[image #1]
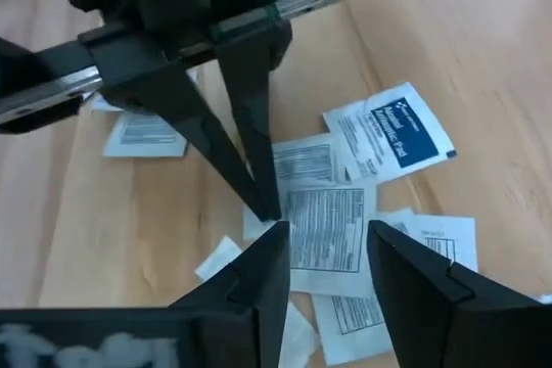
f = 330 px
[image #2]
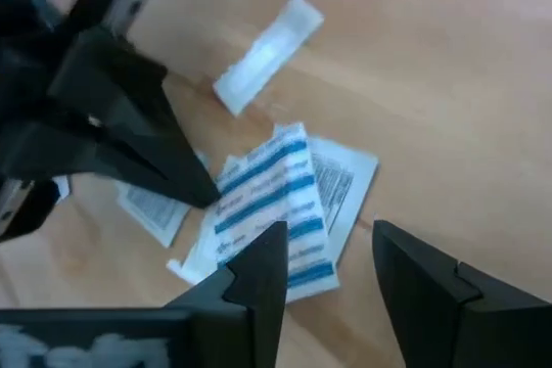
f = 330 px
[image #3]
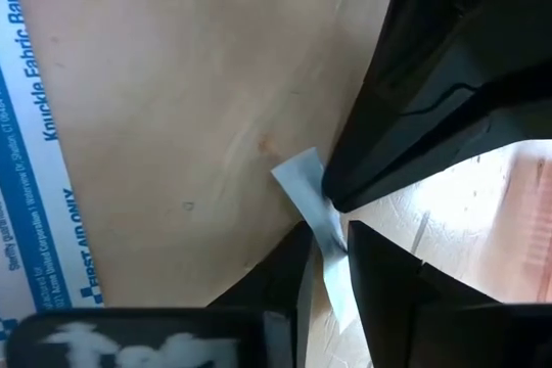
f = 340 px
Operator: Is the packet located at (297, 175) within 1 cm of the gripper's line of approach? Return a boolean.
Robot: False
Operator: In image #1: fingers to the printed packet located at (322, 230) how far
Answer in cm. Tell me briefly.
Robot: roughly 3.6 cm
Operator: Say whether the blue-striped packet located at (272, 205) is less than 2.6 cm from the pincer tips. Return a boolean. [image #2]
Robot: False
